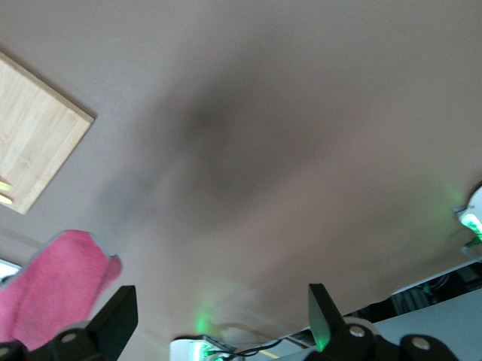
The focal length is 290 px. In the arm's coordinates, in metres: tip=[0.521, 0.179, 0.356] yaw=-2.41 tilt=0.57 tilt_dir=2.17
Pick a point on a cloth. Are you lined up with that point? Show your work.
Cloth: pixel (54, 292)
Spot straight below the gripper: (252, 73)
Offset right in the image ≈ -0.209 m
Offset up in the image ≈ -0.155 m
Image right, in the arm's axes = (cos(yaw), sin(yaw)) = (cos(-2.41), sin(-2.41)) = (-0.744, -0.668)
Image up, in the arm's axes = (-sin(yaw), cos(yaw)) = (0.668, -0.744)
Move = offset right × image right + offset up × image up = -0.209 × (-0.744, -0.668) + (-0.155) × (0.668, -0.744) = (0.052, 0.255) m
Target = tip + move = (0.521, 0.179) + (0.052, 0.255) = (0.573, 0.434) m
Length of the move = √(0.052² + 0.255²) = 0.260 m
Lined up (within 0.02 m)? 0.260 ≥ 0.02, so no
